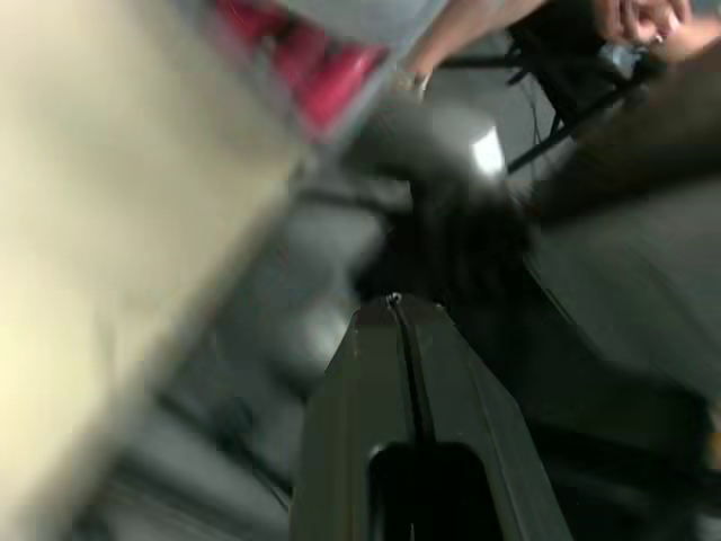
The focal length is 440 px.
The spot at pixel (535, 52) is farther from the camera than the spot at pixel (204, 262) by 70.2 cm.
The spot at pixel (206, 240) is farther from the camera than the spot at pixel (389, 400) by 13.0 cm.
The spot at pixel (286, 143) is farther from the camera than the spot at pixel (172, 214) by 3.0 cm.
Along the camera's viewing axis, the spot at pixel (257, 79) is 20.2 cm out.
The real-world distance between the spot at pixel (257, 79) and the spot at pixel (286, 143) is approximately 3.1 cm.
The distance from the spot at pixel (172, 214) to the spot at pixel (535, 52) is 93.3 cm.
